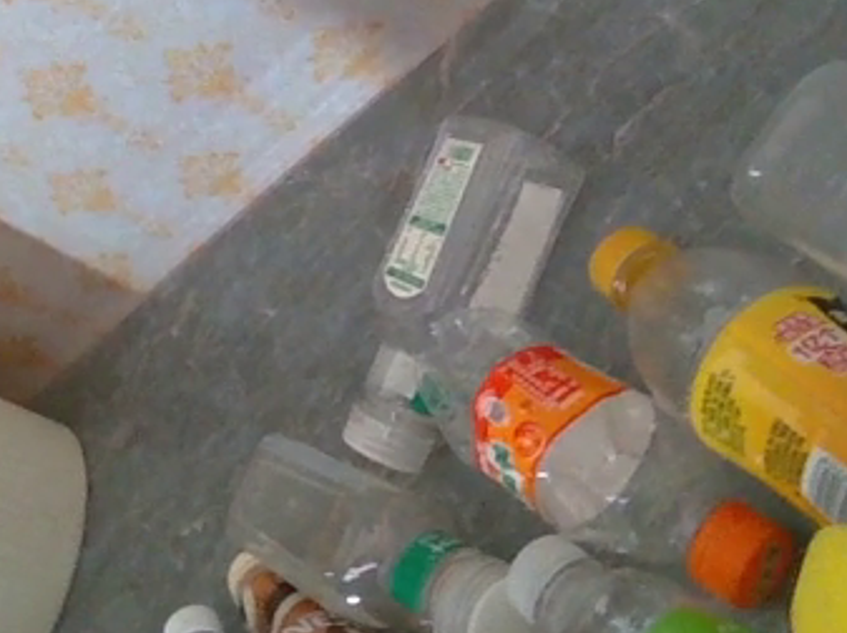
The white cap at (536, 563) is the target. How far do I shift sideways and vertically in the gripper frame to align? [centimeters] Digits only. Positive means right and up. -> [8.2, -19.5]
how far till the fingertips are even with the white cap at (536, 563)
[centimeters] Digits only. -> 18.7
